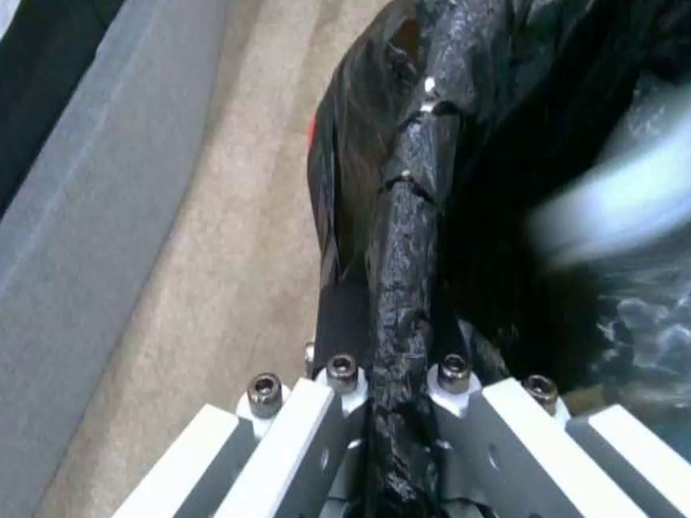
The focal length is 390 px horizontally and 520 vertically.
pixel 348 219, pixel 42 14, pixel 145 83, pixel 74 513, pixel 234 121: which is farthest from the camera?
pixel 234 121

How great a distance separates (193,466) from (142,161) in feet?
1.581

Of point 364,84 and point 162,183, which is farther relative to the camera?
point 162,183

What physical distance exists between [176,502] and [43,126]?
423 millimetres

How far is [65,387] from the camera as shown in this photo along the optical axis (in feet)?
1.369

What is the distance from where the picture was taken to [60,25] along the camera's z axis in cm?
37.3

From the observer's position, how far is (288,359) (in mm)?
469

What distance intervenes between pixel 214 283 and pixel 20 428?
0.756 feet

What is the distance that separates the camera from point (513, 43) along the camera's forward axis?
4.91 inches

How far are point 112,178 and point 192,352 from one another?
0.179m

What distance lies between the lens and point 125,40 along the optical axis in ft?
1.489

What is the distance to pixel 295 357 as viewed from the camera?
0.470 meters

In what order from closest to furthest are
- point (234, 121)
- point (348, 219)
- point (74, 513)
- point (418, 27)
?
point (418, 27) → point (348, 219) → point (74, 513) → point (234, 121)

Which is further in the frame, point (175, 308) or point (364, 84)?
point (175, 308)

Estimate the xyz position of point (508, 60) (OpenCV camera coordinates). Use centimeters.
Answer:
(5.2, -4.8, 12.5)

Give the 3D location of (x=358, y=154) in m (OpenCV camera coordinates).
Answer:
(0.005, -0.027, 0.137)

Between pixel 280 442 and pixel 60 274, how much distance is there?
41.5 cm

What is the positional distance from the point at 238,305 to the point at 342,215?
0.387 m

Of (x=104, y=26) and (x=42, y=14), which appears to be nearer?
(x=42, y=14)

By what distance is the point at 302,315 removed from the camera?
19.36 inches

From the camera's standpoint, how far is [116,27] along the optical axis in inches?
17.77

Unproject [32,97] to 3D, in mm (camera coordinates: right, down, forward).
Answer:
(-289, -111, 353)

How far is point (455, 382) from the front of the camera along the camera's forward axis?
0.092 meters
